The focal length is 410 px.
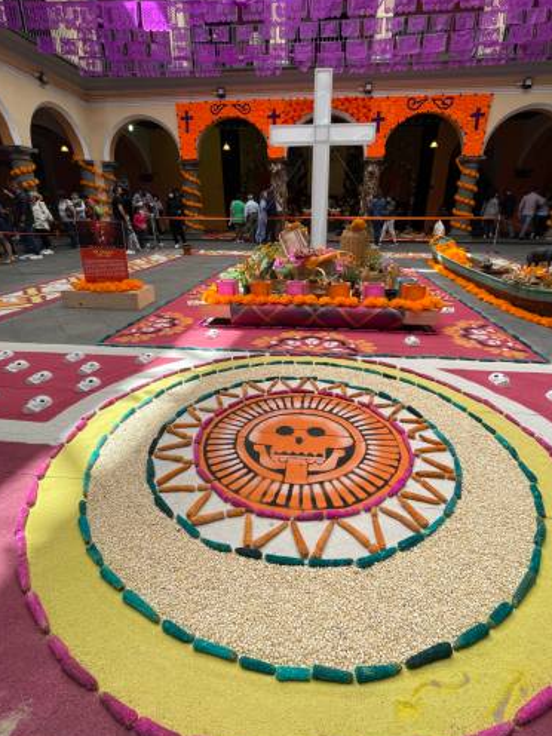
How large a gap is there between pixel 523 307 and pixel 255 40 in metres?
11.4

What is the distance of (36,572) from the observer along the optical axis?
5.48 ft

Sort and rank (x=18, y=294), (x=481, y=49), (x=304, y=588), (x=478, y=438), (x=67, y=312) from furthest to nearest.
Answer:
(x=481, y=49)
(x=18, y=294)
(x=67, y=312)
(x=478, y=438)
(x=304, y=588)

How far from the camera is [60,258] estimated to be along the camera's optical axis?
1013cm

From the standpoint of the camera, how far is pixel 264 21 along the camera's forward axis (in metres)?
10.5

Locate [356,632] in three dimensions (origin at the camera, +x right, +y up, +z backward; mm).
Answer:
(275, -893, -1425)

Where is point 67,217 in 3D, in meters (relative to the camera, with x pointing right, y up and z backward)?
(-6.09, 4.42, -11.90)

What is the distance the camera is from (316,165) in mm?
6474

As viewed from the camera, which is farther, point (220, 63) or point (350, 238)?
point (220, 63)

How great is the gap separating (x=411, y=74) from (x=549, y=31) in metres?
3.41

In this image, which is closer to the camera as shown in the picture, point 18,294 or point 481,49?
point 18,294

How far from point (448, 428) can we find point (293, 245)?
3.91 meters

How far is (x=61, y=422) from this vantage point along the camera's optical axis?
2753 millimetres

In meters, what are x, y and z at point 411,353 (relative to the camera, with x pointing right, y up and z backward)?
(1.29, 0.14, -3.90)

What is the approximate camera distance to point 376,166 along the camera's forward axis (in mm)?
12717

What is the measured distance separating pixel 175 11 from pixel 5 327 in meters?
10.8

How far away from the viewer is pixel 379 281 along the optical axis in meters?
4.91

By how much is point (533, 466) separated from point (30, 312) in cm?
567

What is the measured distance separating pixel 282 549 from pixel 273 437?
30.5 inches

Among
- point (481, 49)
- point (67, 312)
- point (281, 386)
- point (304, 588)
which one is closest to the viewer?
point (304, 588)

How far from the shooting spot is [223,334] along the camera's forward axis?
14.7ft

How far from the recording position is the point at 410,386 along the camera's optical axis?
313cm

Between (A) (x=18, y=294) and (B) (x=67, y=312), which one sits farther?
(A) (x=18, y=294)
